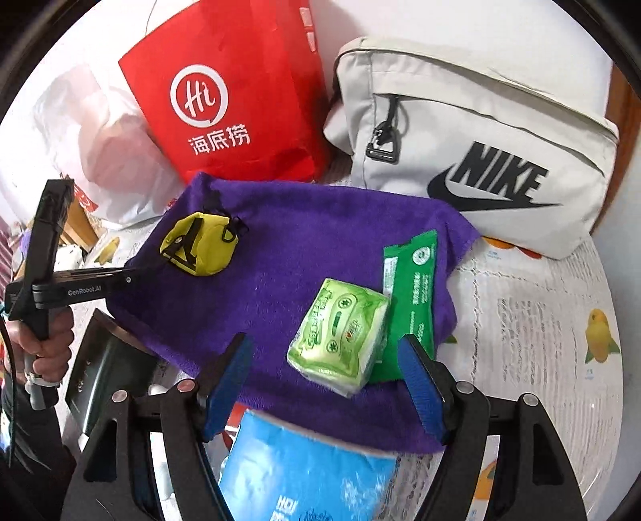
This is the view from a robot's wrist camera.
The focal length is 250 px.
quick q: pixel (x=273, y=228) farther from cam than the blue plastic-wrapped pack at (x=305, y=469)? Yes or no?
yes
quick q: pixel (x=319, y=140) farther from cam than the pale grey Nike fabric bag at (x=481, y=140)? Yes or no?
yes
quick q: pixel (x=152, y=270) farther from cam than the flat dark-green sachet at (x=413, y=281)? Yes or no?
yes
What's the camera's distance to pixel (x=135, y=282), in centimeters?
20.2 centimeters
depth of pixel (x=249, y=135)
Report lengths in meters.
0.243 meters
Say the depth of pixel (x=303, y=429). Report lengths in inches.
4.6 inches
